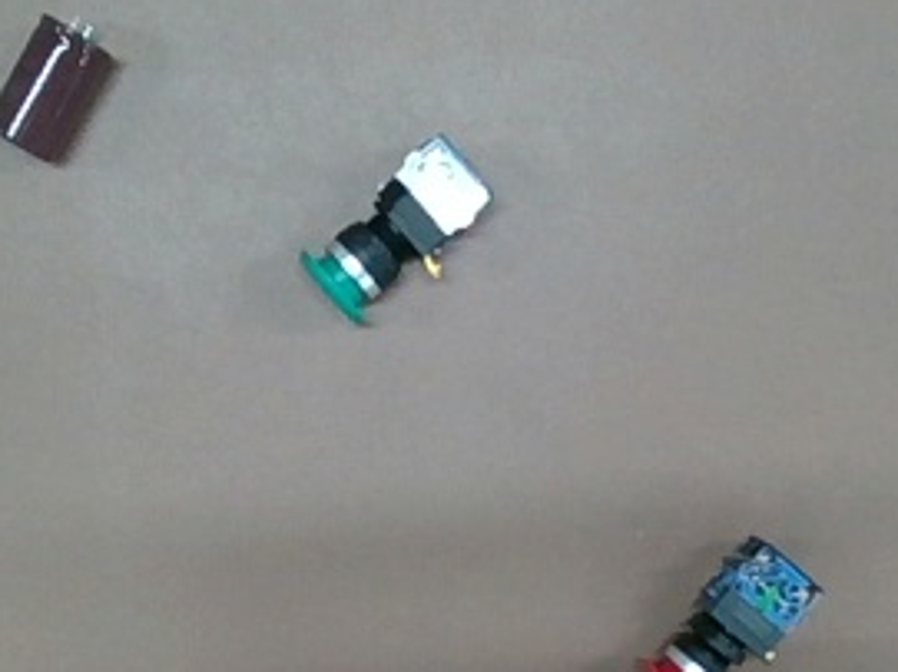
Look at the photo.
[INFO] the small dark maroon cylinder observed depth (centimetres): 50.8
[INFO] max dimension of the small dark maroon cylinder (centimetres): 5.2
